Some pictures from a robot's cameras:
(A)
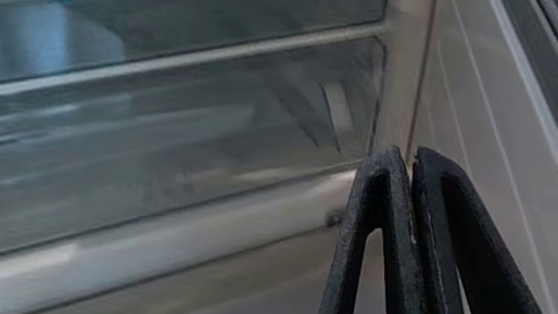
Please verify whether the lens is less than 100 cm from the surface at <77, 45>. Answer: yes
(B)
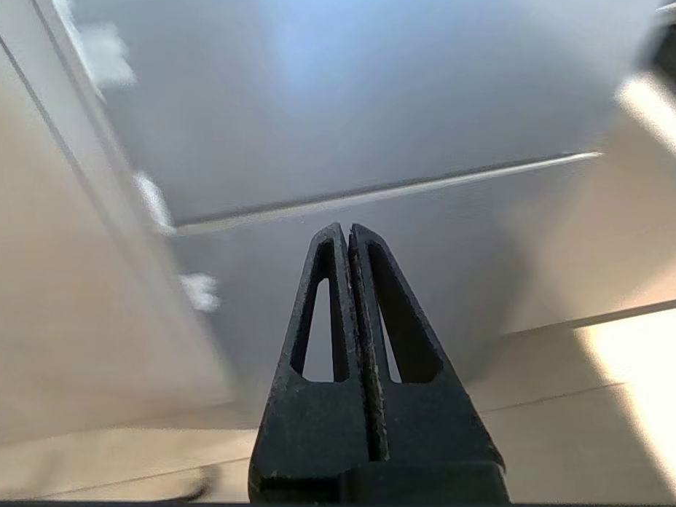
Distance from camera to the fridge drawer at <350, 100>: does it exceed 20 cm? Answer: yes
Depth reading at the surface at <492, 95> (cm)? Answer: 59.0
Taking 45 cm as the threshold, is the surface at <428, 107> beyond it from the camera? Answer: yes
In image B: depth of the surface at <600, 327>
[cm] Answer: 144.9
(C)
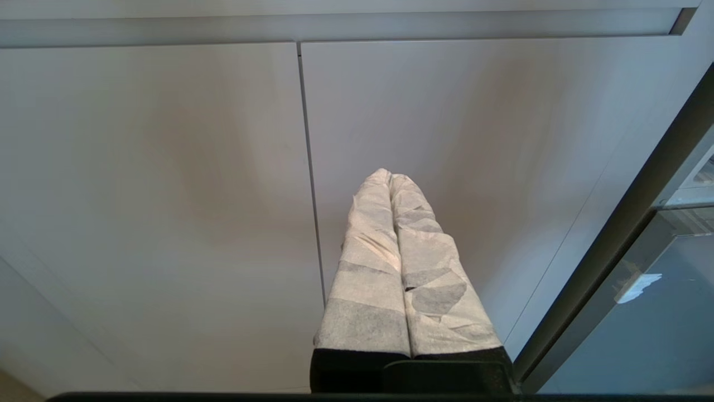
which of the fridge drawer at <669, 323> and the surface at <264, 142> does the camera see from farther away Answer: fridge drawer at <669, 323>
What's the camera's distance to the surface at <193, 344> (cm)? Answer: 82.0
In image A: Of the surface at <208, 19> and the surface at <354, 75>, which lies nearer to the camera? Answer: surface at <208, 19>
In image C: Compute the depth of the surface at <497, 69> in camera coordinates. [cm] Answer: 44.3
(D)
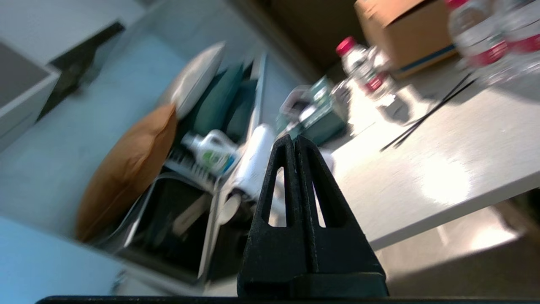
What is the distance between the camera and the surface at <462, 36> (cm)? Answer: 48.1
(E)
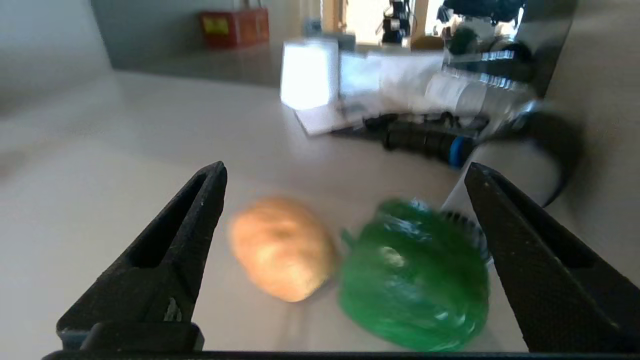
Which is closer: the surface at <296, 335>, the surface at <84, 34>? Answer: surface at <296, 335>
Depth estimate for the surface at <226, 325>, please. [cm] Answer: 19.8
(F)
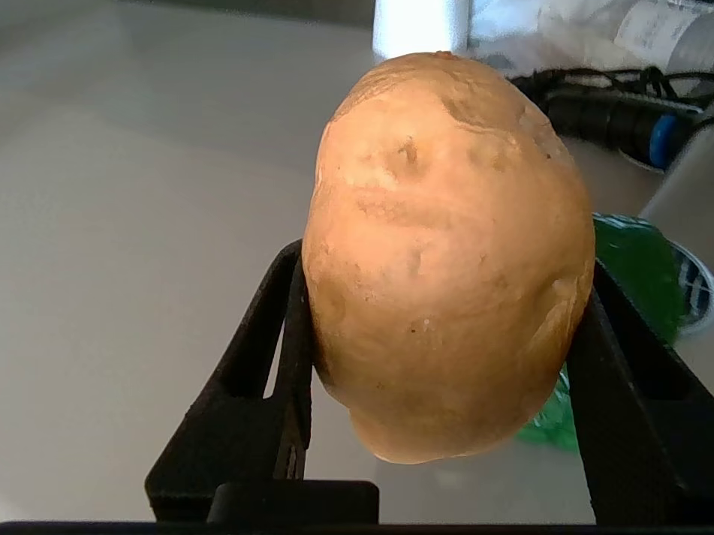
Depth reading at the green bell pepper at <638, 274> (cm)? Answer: 13.6
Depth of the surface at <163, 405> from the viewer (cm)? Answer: 18.9
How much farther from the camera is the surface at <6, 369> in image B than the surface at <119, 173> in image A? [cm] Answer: 27.6
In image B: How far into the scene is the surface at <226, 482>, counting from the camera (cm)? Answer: 122.1
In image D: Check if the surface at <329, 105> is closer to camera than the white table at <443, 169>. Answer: no
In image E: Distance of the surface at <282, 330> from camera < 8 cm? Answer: no
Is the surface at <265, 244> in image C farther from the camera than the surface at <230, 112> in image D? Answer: no
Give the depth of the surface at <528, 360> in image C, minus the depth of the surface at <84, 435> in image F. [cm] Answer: 85.8
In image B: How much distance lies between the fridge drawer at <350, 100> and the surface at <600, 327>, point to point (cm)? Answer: 125.4
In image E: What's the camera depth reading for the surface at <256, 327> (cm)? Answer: 19.5
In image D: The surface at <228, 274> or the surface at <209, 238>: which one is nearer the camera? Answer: surface at <228, 274>
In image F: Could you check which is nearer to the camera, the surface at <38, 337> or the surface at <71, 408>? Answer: surface at <71, 408>
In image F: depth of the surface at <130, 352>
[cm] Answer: 21.1
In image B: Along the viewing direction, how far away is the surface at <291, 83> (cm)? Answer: 50.4
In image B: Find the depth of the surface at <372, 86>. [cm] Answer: 53.2
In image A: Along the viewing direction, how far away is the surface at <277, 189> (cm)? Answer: 75.1
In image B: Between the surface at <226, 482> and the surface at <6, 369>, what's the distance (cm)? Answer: 61.2
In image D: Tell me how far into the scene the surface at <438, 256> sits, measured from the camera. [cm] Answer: 120.5
